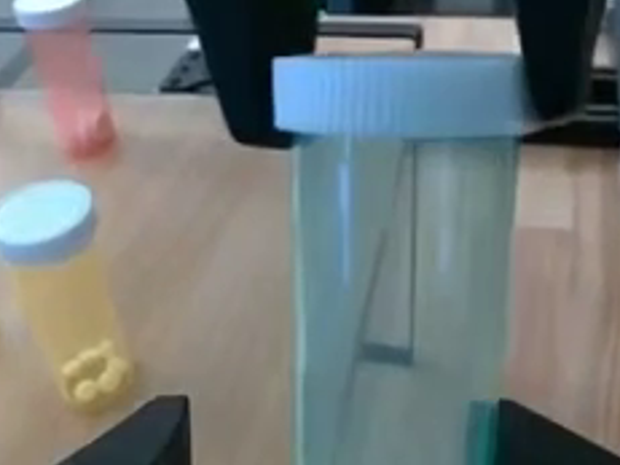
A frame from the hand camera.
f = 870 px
Query: is the camera less than 0.31 metres away from point (x=33, y=417)
Result: yes
Query: Who's farther from the camera here, point (x=387, y=385) or point (x=84, y=52)?
Result: point (x=84, y=52)
Query: Checking: how far is point (x=170, y=283) from my camera right now?
Result: 0.278 metres
Query: Quick one: point (x=194, y=396) or point (x=586, y=6), which is farther out from the camera?
Result: point (x=194, y=396)
Query: What distance separates point (x=454, y=245) from point (x=170, y=283)?
Result: 0.200 metres
Query: How far away does point (x=454, y=245) sit from the point where this was shot?
Result: 0.088 metres
Query: Estimate the distance that separates point (x=33, y=417) and point (x=387, y=385).
Result: 0.174 metres
